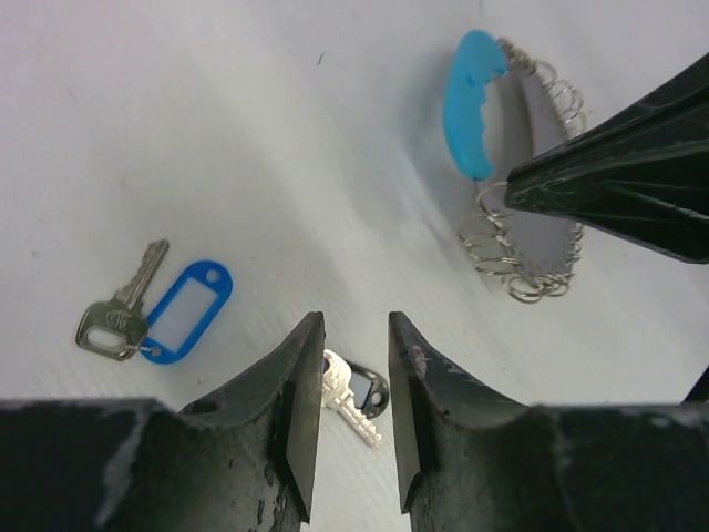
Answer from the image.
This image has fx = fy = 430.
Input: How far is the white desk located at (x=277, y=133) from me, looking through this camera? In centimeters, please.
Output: 21.7 cm
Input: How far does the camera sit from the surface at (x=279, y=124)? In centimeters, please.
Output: 21.8 cm
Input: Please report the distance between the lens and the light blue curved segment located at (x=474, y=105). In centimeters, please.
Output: 21.3 cm
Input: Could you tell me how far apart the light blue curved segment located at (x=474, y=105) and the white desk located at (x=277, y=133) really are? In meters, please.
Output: 0.099 m
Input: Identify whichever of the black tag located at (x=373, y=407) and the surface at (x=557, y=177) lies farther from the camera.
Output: the black tag located at (x=373, y=407)
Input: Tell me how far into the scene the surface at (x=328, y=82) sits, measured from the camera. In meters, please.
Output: 0.235 m
